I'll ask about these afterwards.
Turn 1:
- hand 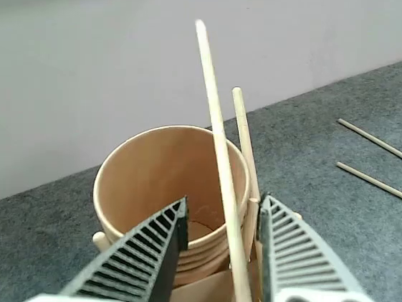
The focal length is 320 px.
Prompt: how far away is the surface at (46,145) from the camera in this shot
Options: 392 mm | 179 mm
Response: 392 mm

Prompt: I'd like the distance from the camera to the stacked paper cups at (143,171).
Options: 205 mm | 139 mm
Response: 205 mm

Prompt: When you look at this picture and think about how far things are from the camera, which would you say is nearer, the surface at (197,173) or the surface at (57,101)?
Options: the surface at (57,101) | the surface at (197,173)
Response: the surface at (197,173)

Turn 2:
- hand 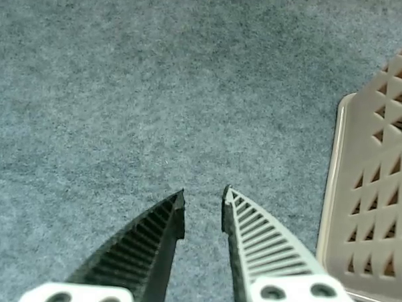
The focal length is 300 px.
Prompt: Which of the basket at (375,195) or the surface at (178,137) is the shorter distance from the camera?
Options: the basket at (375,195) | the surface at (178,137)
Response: the basket at (375,195)

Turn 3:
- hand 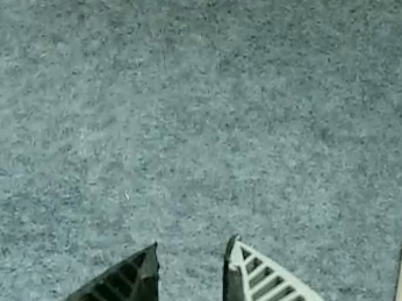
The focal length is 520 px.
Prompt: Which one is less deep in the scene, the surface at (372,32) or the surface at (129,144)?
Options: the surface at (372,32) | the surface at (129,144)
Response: the surface at (129,144)

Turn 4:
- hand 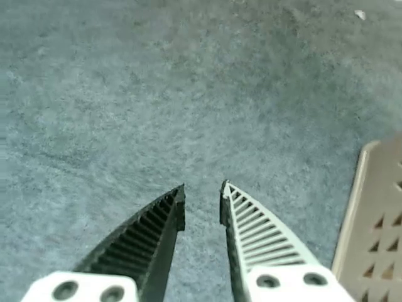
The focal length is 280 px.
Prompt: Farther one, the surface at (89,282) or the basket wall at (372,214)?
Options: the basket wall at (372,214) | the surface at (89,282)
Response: the basket wall at (372,214)

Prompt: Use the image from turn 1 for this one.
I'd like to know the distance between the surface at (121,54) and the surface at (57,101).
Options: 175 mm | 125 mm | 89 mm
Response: 89 mm

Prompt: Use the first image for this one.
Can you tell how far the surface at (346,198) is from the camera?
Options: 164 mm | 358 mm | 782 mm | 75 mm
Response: 358 mm

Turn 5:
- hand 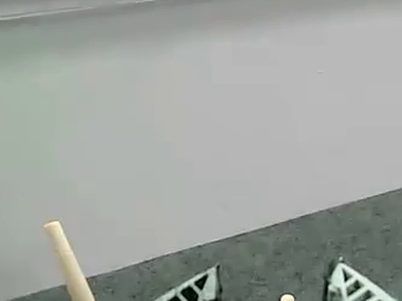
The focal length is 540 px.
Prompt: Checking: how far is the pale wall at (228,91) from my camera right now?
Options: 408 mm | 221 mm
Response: 408 mm

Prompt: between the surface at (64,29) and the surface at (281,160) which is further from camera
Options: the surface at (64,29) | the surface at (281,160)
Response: the surface at (281,160)

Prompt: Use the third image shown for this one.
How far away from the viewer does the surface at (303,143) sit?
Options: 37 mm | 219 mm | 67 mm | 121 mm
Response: 219 mm

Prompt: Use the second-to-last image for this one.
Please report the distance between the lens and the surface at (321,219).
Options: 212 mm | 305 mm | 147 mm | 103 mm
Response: 212 mm

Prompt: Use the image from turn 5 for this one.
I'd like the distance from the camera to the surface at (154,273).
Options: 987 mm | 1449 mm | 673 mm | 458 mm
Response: 458 mm

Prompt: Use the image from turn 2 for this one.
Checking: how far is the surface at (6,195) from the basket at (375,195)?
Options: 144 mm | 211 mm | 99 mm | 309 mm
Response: 211 mm

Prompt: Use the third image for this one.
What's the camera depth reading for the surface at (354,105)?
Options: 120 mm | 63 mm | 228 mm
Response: 228 mm

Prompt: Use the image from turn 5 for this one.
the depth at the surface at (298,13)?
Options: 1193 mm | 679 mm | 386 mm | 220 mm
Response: 386 mm

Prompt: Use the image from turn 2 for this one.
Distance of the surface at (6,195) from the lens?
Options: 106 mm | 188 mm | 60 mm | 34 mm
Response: 188 mm

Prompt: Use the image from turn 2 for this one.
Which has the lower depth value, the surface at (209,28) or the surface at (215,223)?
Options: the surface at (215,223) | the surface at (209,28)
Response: the surface at (215,223)

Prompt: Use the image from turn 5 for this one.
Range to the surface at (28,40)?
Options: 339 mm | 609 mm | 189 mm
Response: 339 mm

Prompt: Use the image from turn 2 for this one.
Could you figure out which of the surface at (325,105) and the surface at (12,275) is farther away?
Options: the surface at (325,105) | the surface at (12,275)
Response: the surface at (325,105)

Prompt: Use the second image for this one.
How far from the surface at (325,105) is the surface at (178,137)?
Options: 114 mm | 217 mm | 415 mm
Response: 114 mm

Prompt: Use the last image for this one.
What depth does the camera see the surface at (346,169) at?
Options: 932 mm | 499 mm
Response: 499 mm

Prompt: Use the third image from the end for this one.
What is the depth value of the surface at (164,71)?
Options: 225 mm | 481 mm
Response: 225 mm

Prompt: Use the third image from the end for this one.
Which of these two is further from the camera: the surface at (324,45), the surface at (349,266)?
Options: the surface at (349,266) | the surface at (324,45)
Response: the surface at (324,45)

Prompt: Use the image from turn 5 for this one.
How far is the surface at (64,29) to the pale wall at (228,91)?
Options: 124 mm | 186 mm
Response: 124 mm

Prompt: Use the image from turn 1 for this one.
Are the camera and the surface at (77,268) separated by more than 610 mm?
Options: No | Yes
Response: No

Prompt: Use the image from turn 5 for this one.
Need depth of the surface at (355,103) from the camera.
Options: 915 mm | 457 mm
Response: 457 mm

